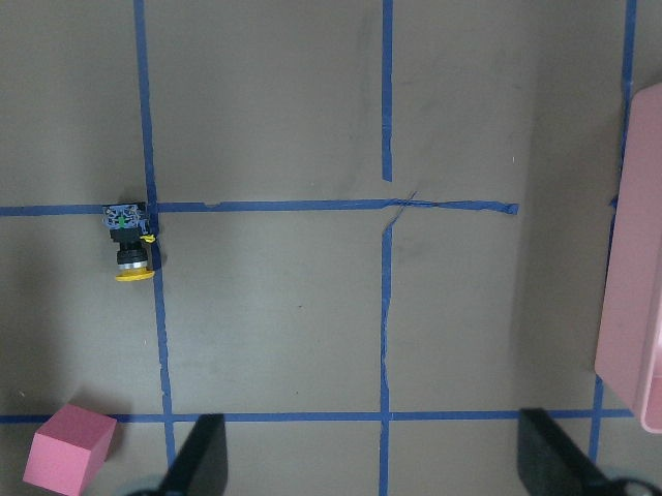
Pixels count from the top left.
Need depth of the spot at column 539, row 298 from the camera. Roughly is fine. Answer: 0.50m
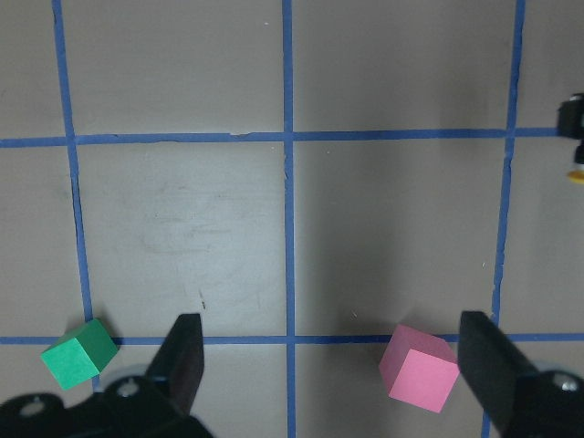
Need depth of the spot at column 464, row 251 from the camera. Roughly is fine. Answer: 0.48m
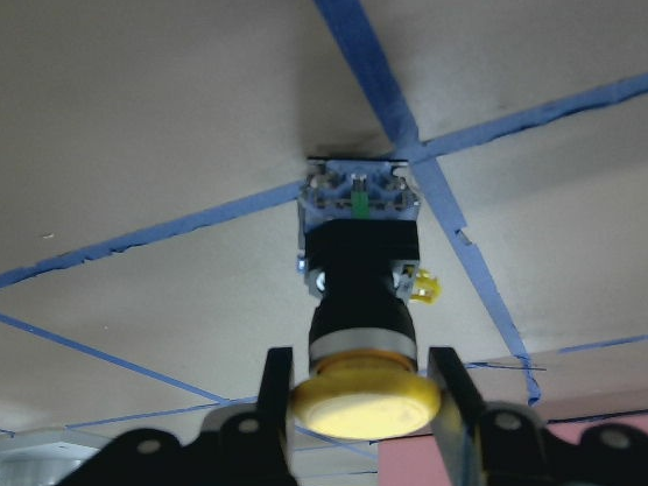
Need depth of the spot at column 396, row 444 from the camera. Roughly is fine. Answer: 0.60m
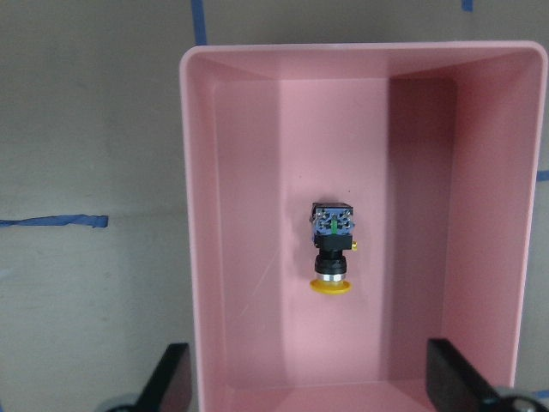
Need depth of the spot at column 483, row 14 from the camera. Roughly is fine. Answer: 0.34m
